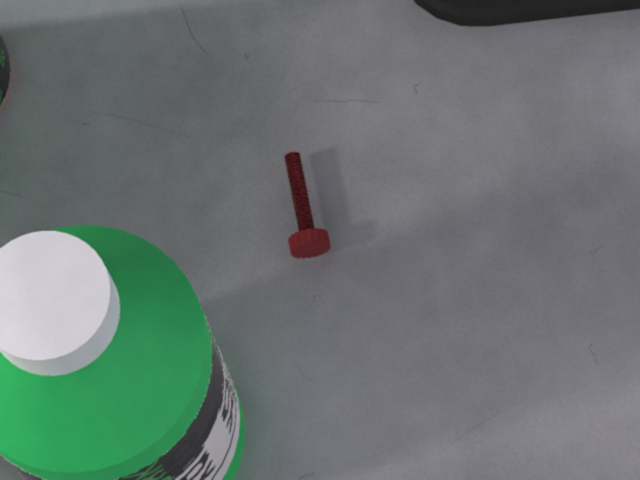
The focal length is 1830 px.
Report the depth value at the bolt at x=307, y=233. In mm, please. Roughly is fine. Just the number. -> 534
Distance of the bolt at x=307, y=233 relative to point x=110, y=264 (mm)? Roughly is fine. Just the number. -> 115
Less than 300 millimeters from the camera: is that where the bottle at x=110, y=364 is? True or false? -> False
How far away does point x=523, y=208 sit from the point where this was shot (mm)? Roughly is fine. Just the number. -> 544
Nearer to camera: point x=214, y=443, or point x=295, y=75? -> point x=214, y=443
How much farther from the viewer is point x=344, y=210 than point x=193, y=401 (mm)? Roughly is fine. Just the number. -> 109
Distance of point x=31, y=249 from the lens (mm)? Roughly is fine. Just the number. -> 408
